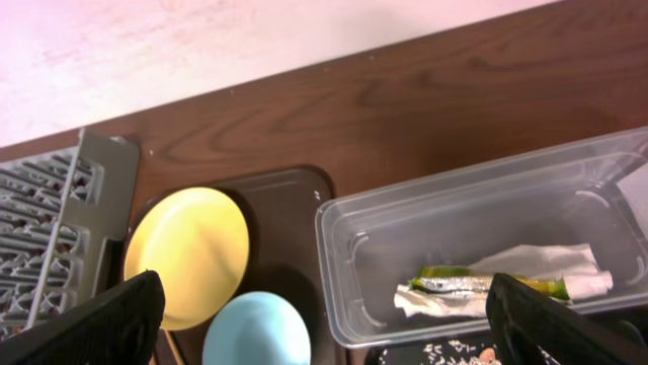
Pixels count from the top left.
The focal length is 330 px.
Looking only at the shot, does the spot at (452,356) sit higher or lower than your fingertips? lower
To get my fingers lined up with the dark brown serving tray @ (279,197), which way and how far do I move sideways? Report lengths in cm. left: 5.9 cm
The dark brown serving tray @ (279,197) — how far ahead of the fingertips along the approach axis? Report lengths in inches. about 13.0 in
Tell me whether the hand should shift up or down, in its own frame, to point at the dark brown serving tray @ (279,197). down
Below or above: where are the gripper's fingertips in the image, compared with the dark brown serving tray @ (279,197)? below
